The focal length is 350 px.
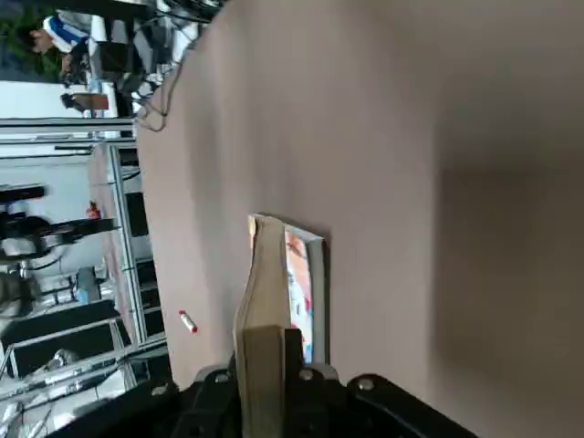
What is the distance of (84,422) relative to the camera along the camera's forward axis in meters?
0.09

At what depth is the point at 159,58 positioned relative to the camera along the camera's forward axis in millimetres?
832

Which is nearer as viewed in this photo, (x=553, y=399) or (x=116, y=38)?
(x=553, y=399)

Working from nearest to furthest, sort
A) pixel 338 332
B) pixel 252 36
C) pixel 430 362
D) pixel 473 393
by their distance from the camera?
pixel 473 393, pixel 430 362, pixel 338 332, pixel 252 36

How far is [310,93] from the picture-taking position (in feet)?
1.26

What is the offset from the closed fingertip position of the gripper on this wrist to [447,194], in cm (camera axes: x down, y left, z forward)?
(-7.4, -12.3, 10.5)

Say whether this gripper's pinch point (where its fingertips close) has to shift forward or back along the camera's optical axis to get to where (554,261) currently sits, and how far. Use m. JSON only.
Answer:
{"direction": "forward", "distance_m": 0.052}

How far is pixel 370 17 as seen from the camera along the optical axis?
0.30 m

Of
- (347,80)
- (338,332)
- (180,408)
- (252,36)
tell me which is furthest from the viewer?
(252,36)

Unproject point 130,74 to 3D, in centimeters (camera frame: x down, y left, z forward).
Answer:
(-42.0, 46.8, 100.6)

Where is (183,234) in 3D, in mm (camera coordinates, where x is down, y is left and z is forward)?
(39, 293, 945)

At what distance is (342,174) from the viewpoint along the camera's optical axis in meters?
0.36

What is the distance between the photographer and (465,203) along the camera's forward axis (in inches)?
9.84

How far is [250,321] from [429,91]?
0.761 ft

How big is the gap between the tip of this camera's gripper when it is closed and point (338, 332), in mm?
267

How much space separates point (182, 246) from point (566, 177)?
90.8 centimetres

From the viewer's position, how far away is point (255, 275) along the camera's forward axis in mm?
136

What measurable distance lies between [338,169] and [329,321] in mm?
180

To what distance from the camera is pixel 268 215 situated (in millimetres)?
513

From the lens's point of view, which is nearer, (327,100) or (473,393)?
(473,393)

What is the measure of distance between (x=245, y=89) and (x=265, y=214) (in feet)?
0.61

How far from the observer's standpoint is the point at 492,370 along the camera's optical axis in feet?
0.82

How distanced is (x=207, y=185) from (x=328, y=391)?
65.5 centimetres

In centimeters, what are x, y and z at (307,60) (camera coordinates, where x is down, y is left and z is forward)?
(-17.3, -1.5, 38.1)

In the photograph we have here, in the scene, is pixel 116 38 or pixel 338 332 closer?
pixel 338 332

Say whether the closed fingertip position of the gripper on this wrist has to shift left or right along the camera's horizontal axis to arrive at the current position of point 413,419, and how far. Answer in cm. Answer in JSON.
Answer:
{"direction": "right", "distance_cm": 3.9}

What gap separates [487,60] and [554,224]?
4.33 inches
